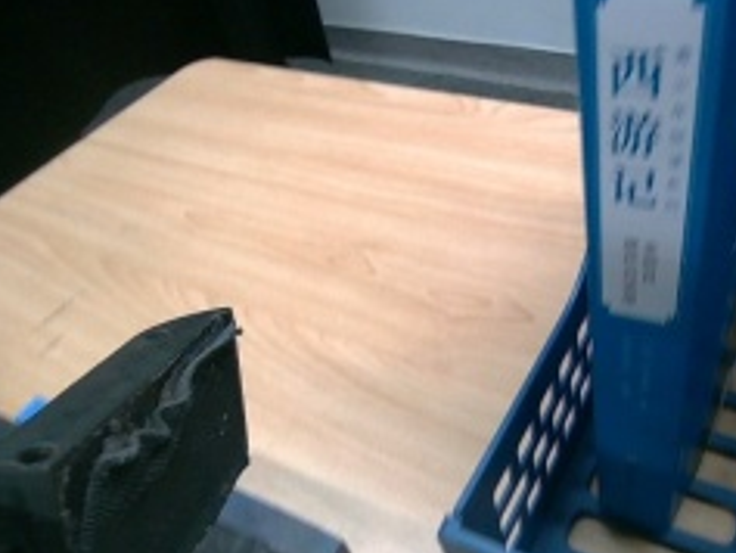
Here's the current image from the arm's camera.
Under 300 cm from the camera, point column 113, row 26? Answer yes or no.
Yes.
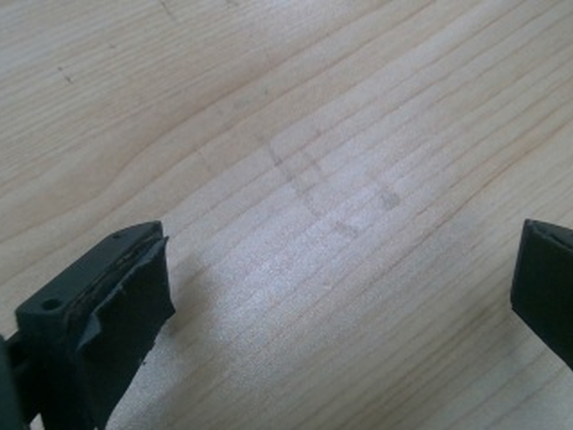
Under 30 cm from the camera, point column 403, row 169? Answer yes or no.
Yes.
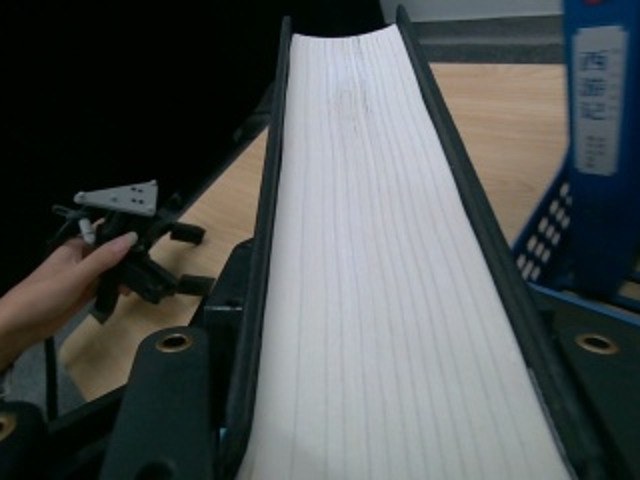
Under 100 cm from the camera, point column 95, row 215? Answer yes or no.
Yes.
